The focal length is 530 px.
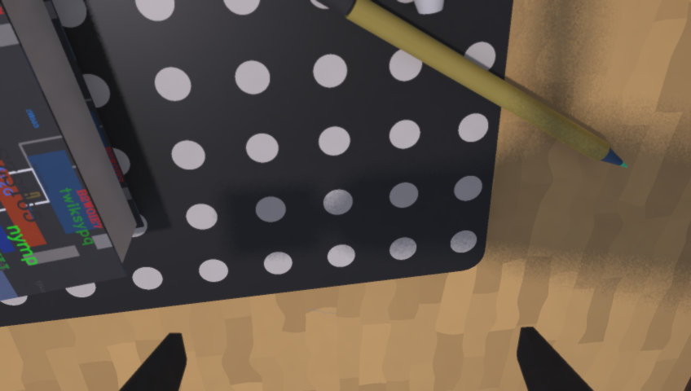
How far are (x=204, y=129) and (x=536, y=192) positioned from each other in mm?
130

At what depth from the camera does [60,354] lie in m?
0.221

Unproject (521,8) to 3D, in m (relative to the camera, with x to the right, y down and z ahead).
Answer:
(0.058, -0.061, 0.173)

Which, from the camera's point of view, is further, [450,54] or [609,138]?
[609,138]

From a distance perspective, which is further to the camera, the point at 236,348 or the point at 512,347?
the point at 512,347

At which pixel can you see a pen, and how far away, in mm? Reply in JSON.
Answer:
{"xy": [472, 76], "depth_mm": 172}

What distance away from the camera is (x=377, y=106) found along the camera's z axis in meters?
0.182

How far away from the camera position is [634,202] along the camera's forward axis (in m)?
0.220

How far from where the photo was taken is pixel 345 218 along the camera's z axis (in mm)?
203

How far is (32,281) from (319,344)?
11.9 cm

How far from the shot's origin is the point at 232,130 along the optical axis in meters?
0.179

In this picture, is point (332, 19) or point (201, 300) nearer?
point (332, 19)

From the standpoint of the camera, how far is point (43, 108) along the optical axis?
138mm

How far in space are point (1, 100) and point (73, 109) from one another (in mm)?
23

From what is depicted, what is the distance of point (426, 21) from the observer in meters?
0.169

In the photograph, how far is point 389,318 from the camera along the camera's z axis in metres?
0.236

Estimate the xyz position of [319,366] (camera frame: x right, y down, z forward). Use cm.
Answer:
(-1.2, 7.9, 24.5)

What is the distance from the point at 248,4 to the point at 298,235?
86 millimetres
